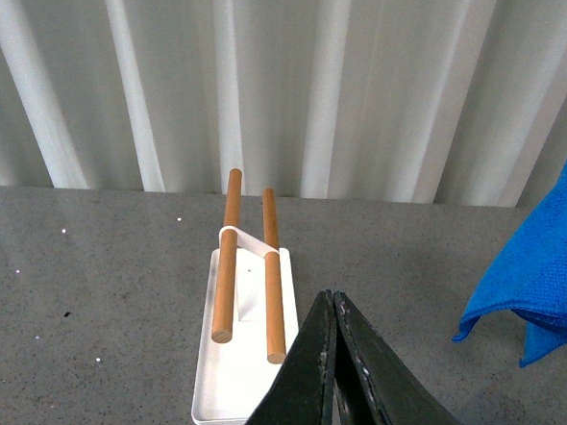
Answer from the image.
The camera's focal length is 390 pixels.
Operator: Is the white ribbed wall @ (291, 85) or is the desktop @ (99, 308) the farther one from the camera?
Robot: the white ribbed wall
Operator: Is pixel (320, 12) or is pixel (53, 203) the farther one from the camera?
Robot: pixel (53, 203)
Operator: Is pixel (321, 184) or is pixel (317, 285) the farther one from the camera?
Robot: pixel (321, 184)
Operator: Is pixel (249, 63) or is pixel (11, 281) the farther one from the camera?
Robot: pixel (249, 63)
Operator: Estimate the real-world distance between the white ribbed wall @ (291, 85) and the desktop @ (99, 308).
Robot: 0.419 metres
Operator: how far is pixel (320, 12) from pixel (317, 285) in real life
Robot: 0.371 metres
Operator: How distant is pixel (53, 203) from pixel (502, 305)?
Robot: 0.667 metres
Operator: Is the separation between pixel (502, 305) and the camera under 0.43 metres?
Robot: yes
